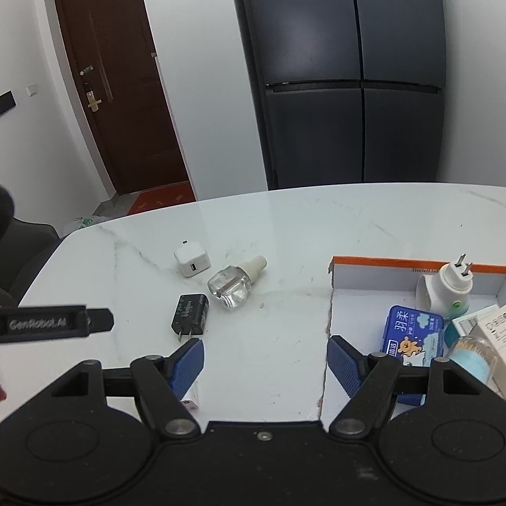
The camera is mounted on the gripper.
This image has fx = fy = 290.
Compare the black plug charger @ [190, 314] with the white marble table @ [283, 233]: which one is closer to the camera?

The black plug charger

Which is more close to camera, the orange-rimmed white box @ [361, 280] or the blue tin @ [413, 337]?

The blue tin

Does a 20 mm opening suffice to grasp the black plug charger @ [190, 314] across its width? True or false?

False

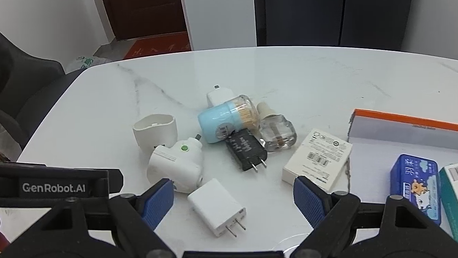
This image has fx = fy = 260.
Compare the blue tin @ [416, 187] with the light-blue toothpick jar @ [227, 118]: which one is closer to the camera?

The blue tin

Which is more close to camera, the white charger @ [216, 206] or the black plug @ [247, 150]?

The white charger

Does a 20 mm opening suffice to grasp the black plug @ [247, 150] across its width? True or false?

False

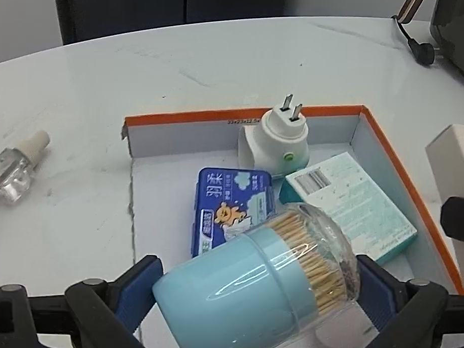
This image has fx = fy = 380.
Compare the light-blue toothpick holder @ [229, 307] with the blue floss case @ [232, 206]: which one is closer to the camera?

The light-blue toothpick holder

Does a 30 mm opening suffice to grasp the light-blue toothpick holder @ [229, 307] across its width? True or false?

False

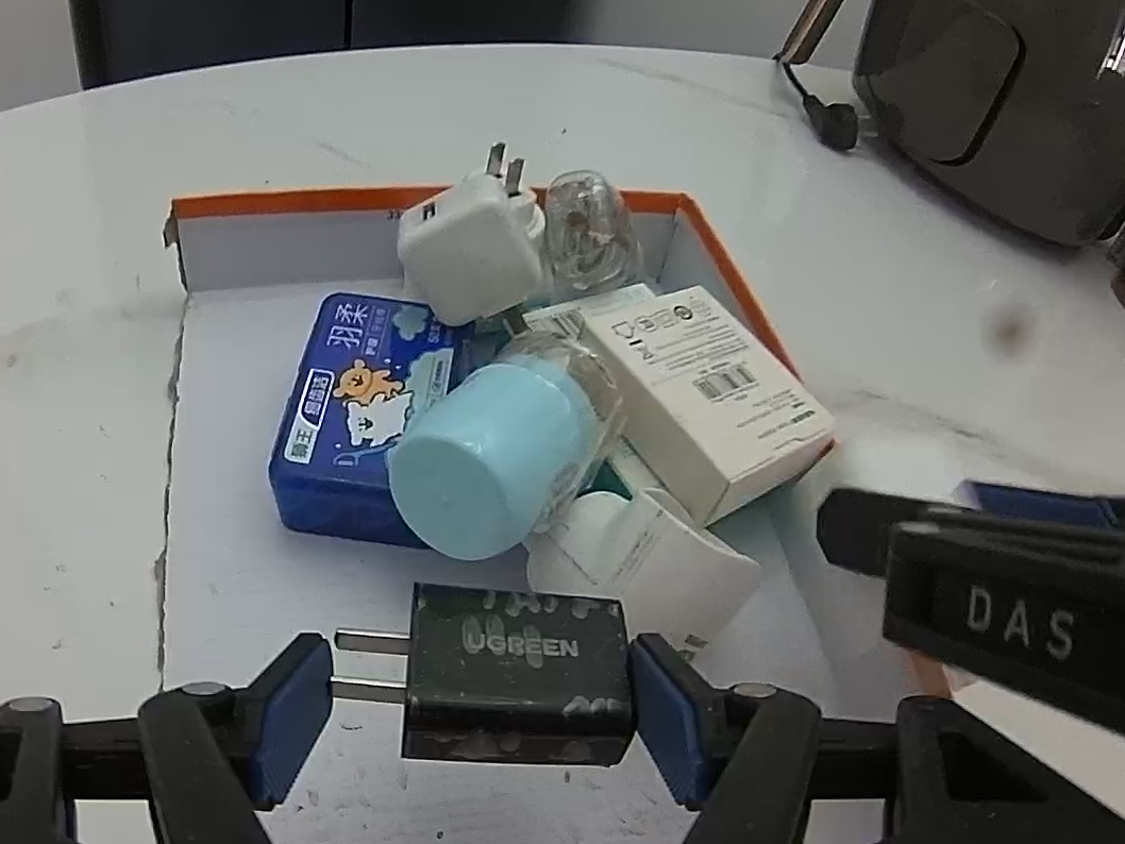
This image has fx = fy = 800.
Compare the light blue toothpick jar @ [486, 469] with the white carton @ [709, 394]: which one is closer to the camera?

The light blue toothpick jar

